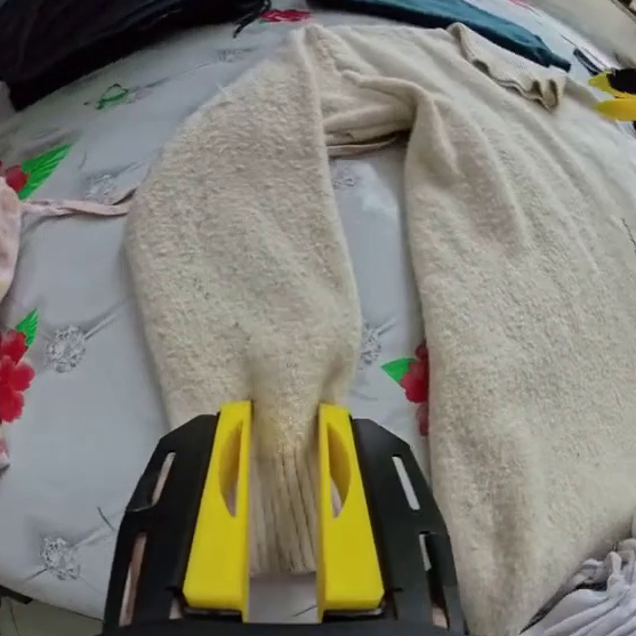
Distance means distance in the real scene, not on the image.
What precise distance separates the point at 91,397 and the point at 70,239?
12.4 centimetres

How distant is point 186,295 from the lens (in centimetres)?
17.5

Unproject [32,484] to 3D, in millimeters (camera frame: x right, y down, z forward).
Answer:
(-181, 92, 131)

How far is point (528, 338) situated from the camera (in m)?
0.184

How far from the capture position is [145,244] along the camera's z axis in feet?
0.608

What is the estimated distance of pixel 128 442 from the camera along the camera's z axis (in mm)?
151

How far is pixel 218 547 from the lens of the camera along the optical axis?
5.8 centimetres

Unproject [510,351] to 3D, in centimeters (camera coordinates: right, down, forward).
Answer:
(11.8, 1.4, 17.8)

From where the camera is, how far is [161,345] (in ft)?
0.542

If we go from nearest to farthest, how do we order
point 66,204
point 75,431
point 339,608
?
point 339,608
point 75,431
point 66,204

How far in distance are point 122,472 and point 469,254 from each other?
0.827 feet

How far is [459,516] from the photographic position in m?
0.144

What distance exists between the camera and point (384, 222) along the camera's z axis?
0.219 metres

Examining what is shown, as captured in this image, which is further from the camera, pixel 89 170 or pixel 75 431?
pixel 89 170

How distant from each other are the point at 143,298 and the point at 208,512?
147mm

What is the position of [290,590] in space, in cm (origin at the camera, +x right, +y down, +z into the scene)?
(-1.3, 14.3, 12.8)

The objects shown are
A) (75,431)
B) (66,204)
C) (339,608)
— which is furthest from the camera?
(66,204)

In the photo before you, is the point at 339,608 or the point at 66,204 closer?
the point at 339,608

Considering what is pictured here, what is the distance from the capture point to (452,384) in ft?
0.552

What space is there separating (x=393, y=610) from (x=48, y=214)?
31.5 cm

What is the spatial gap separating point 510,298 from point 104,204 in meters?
0.290

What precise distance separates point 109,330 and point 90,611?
0.601 ft
